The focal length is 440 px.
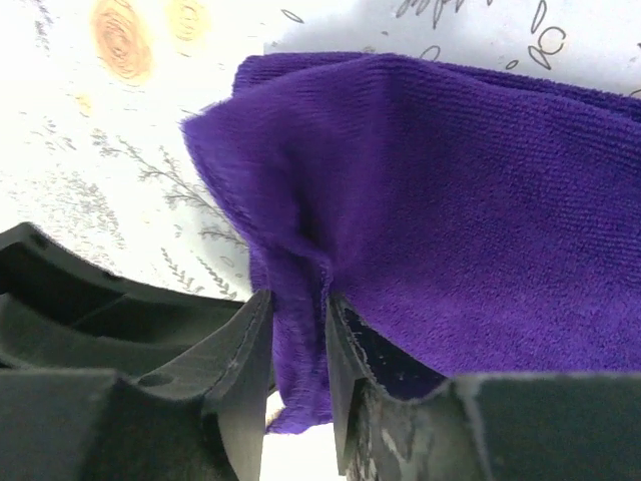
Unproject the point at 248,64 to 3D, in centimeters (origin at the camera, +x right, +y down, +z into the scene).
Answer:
(-2.5, -6.2, 15.2)

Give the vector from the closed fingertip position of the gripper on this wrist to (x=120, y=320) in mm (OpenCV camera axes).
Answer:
(-77, 15, 31)

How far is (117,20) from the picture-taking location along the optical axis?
0.580 feet

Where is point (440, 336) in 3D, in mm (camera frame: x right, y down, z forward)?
(43, 34, 157)

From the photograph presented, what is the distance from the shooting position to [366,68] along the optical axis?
0.398ft

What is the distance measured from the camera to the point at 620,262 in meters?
0.114

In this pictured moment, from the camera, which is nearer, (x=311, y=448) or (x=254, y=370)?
(x=254, y=370)

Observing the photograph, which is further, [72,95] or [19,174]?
[19,174]

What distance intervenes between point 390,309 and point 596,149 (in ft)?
0.268

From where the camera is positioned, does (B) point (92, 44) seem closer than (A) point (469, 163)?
No

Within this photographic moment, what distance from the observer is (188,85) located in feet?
0.573

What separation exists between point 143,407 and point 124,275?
269 mm

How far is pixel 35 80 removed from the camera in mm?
227

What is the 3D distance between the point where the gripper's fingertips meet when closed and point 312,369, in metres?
0.029

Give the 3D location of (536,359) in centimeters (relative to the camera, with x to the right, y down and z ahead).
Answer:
(7.0, 3.9, 14.3)

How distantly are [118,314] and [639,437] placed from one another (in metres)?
0.183

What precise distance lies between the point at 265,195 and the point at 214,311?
0.090 metres

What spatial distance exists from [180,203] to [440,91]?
0.469 feet

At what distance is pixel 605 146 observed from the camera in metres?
0.105

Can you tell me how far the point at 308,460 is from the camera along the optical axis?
0.925 feet

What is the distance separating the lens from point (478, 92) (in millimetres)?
115

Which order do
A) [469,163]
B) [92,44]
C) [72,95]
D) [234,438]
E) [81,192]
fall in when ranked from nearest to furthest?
[234,438], [469,163], [92,44], [72,95], [81,192]

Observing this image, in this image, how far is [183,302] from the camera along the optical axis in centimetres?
19.1

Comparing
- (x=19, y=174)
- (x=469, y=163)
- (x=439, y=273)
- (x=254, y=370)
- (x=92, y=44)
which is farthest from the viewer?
(x=19, y=174)

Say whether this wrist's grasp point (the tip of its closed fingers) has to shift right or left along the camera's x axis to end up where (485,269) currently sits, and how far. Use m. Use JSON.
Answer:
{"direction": "right", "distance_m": 0.058}

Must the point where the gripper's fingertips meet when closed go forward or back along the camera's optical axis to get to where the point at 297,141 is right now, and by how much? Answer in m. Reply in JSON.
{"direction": "back", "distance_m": 0.025}
